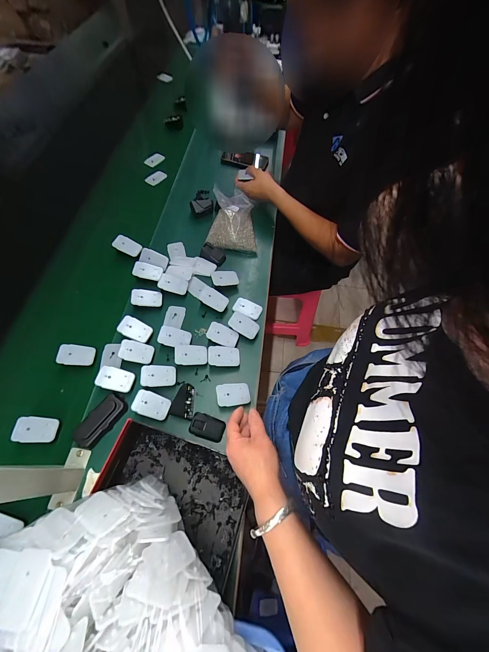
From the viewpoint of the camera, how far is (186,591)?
1.091 ft

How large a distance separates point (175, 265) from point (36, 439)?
1.564 feet

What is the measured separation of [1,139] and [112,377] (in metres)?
1.07

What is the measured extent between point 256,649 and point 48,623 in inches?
9.72

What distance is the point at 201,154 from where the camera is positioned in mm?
921

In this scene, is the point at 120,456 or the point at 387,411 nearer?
the point at 387,411

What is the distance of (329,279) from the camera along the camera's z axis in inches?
38.37

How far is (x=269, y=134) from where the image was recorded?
1.01 m

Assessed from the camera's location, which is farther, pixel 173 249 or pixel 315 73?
pixel 173 249

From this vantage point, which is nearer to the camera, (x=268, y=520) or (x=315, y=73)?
(x=268, y=520)

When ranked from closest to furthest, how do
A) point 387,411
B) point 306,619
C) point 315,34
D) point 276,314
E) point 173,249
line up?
1. point 387,411
2. point 306,619
3. point 315,34
4. point 173,249
5. point 276,314

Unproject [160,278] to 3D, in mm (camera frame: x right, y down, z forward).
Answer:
(-210, -120, 673)

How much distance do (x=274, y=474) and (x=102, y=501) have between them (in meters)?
0.26

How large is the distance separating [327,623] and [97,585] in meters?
0.24

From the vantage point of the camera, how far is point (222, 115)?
0.83 meters

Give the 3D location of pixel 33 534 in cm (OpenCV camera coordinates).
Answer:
(-27.3, 27.0, 34.9)

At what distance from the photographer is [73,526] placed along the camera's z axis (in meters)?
0.35

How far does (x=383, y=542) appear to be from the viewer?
0.18m

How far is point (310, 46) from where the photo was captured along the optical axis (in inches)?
18.84

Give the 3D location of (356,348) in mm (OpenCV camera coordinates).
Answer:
(126, 25, 303)

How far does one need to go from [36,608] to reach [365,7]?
102.2 centimetres

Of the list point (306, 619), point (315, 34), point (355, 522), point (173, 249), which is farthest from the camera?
point (173, 249)

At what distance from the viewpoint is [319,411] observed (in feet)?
0.95
